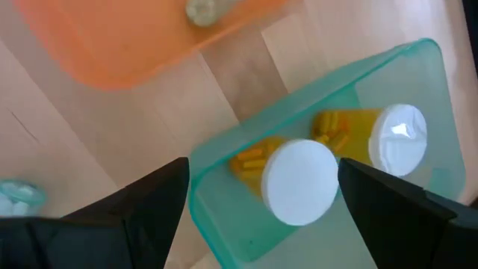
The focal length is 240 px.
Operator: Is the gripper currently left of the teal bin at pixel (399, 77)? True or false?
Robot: True
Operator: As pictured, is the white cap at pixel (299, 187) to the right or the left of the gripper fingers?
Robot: Right
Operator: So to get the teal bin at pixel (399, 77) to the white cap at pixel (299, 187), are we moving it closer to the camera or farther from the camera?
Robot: Closer
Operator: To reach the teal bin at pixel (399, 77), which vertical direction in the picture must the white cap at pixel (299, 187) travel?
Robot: Up
